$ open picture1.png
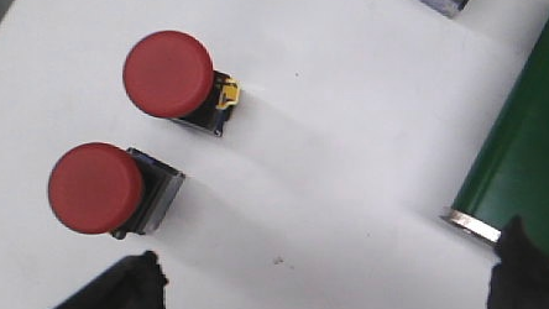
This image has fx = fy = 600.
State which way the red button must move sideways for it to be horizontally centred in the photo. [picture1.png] right
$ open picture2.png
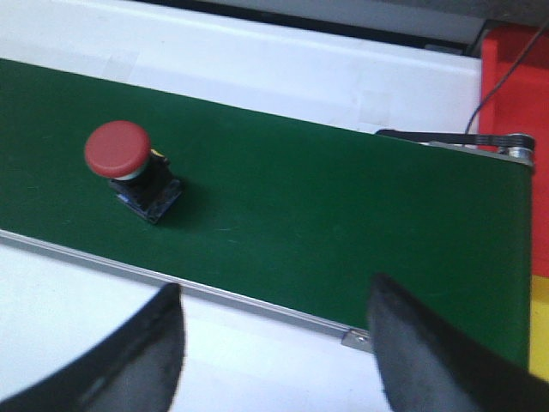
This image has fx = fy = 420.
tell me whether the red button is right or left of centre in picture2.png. left
